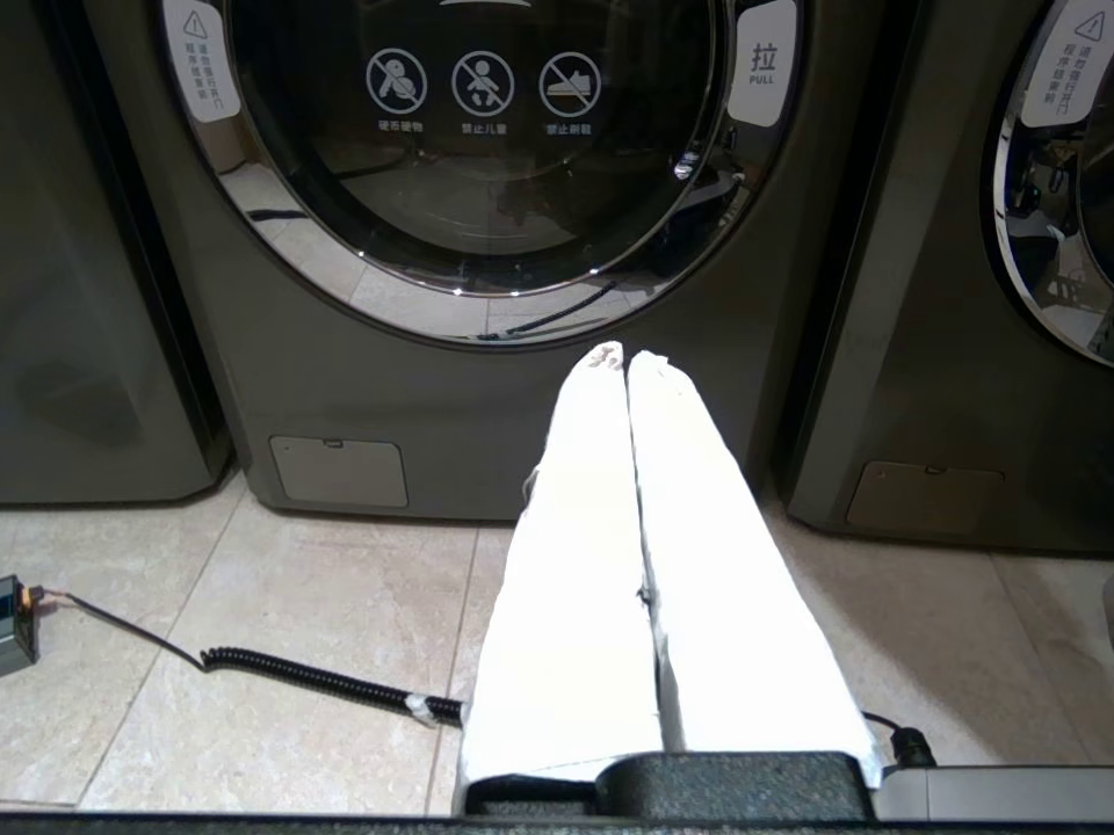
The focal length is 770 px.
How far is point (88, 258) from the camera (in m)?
0.793
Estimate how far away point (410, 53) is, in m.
0.644
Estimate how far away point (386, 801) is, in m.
0.747
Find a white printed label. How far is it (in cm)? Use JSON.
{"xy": [1062, 100], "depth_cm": 62.4}
